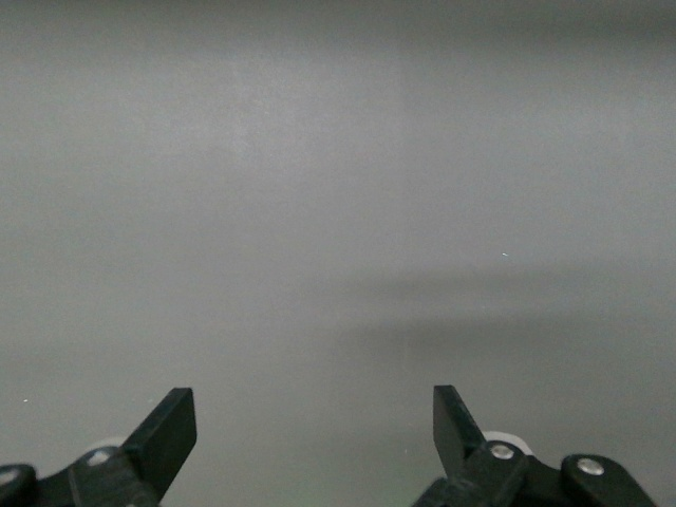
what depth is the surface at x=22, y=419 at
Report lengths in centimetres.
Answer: 61.1 cm
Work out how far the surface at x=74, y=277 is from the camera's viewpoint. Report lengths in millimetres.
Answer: 571 mm
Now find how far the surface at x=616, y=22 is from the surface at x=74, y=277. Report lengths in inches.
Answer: 31.1 in
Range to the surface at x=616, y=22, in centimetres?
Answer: 50.7 cm
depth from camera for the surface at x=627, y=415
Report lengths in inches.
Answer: 23.7 in
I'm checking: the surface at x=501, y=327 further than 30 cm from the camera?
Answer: yes
